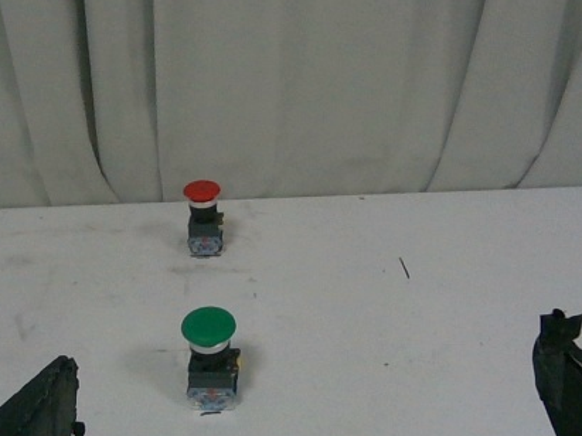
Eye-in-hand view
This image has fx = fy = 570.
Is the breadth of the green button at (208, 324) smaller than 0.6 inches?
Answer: no
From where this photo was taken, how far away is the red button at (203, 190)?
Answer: about 22.8 inches
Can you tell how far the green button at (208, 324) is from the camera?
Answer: about 15.9 inches
